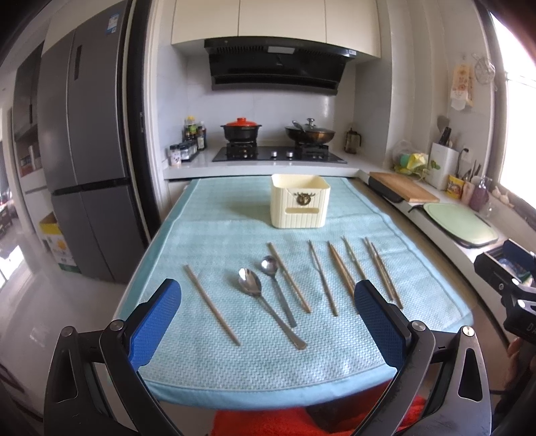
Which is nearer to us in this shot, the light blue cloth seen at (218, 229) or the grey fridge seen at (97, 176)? light blue cloth
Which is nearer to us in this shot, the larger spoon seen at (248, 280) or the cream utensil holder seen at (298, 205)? larger spoon
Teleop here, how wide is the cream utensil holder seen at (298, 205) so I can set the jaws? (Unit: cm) 16.4
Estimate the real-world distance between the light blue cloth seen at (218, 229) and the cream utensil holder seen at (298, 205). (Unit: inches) 9.5
